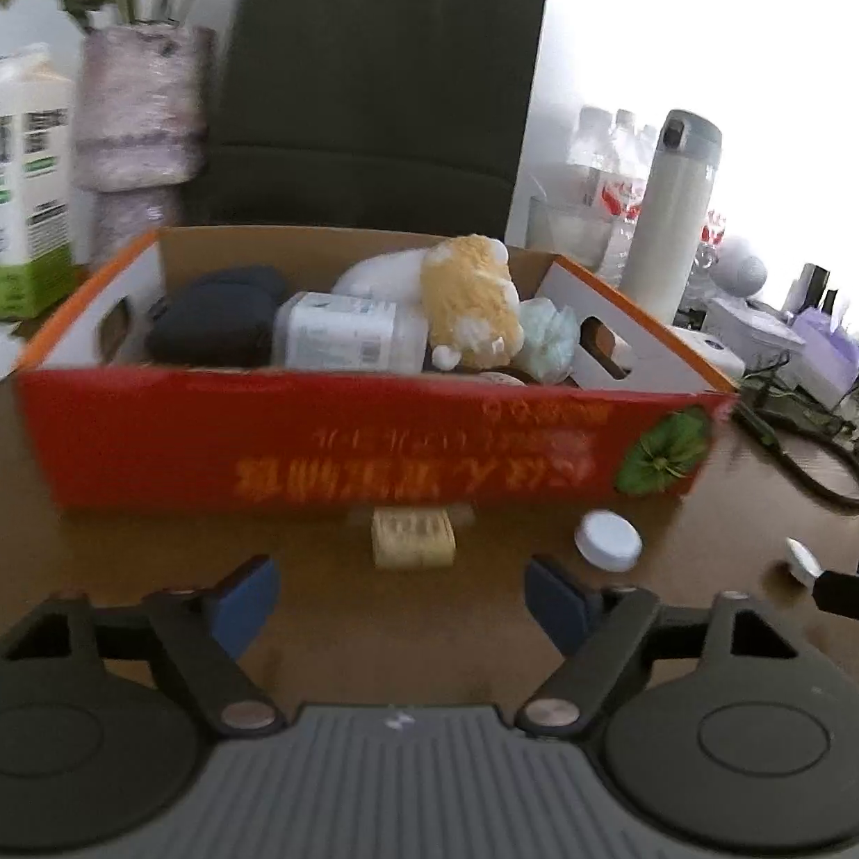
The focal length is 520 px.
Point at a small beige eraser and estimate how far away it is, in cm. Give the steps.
Pixel: (408, 536)
Edge pixels: (372, 538), (454, 537)
Size in pixels = √((454 − 372)² + (538 − 537)²) = 82 px
Actual size ≈ 3.3 cm
Distance = focal length × actual size ÷ size in pixels = 520 × 3.3 ÷ 82 = 20.9 cm
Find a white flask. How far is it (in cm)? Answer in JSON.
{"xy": [686, 156], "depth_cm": 36.0}
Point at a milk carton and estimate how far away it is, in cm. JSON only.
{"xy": [15, 137], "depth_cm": 25.7}
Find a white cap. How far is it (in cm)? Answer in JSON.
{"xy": [609, 542], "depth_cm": 21.8}
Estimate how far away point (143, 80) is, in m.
0.304
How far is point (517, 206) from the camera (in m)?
0.501
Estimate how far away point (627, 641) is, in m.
0.077
